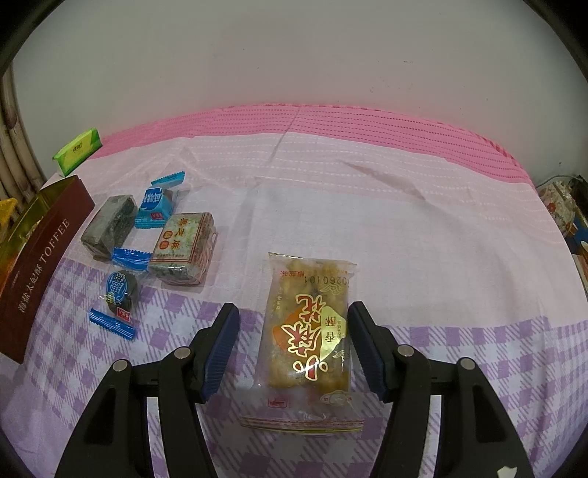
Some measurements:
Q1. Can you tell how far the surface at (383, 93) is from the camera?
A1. 31.4 cm

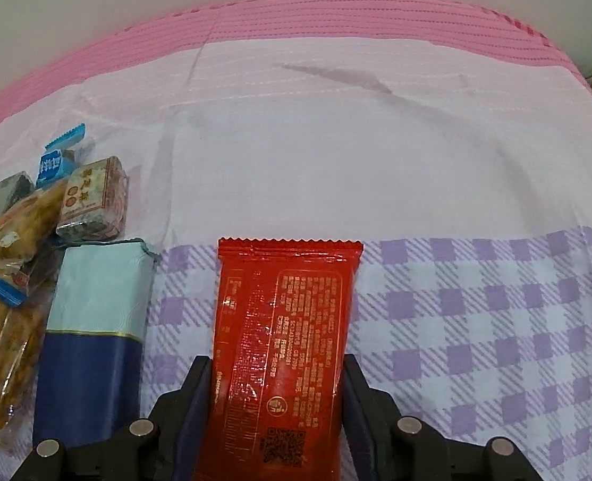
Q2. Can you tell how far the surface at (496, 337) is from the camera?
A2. 12.1 cm

